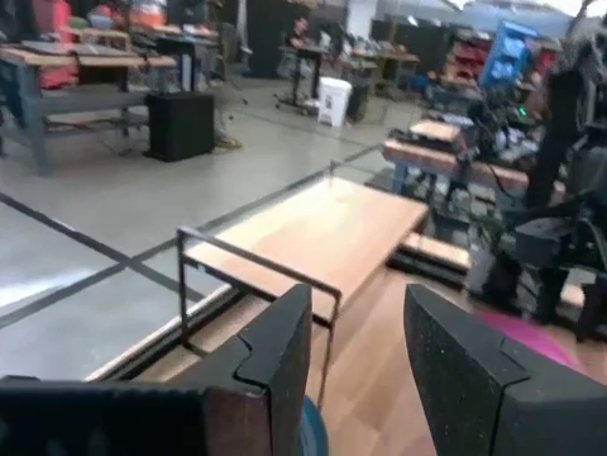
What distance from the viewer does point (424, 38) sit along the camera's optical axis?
496.6cm

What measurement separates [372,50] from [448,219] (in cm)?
369.2

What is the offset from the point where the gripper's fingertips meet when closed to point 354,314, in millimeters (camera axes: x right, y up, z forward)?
(67, -121, 551)

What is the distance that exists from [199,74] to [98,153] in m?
1.277

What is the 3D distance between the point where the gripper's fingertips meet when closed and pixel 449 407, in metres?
0.038

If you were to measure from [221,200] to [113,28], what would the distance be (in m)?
1.762

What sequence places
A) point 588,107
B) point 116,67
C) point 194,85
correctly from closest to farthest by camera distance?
point 588,107 < point 116,67 < point 194,85

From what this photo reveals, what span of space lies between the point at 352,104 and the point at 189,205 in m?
3.209

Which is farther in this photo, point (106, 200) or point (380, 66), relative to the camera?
point (380, 66)

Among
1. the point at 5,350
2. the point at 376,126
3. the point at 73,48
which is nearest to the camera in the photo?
the point at 5,350

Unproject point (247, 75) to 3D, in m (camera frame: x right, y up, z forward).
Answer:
(-0.747, 2.040, 5.543)

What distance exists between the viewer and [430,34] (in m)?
4.922

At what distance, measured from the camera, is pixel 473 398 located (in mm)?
66

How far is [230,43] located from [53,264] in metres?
3.916

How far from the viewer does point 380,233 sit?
595mm

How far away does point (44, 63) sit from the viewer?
295.1cm

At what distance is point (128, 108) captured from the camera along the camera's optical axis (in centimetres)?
380.6

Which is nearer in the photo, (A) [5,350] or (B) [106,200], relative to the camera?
(A) [5,350]

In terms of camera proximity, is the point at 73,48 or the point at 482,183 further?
the point at 73,48

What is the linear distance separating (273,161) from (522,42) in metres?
2.374

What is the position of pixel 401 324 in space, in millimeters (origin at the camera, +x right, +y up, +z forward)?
(158, -155, 648)

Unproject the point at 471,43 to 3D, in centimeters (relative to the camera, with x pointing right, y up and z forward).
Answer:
(182.5, 200.2, 435.0)

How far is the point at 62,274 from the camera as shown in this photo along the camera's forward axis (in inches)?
82.55

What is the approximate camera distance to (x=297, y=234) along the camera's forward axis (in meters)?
0.559

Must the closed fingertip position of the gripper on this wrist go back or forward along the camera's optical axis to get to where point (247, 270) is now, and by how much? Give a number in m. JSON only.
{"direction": "forward", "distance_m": 0.356}

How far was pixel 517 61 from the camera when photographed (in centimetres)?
284.0

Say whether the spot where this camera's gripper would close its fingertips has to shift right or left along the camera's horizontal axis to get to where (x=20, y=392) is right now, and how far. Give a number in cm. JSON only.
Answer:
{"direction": "left", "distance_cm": 4.1}
